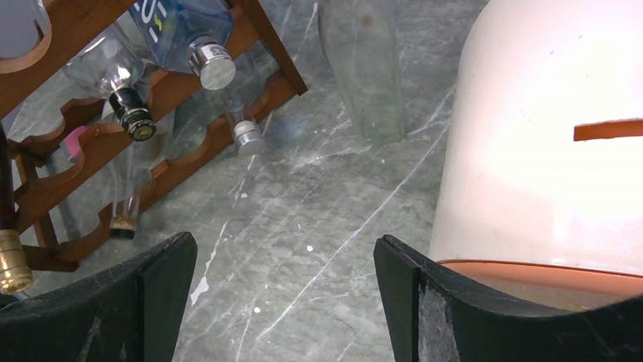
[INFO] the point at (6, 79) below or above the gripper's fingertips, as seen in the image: Above
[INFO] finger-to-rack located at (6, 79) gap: 27.3 cm
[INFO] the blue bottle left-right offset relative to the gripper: Left by 8.8 cm
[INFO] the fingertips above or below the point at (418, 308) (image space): Above
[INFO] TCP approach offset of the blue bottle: 21.5 cm
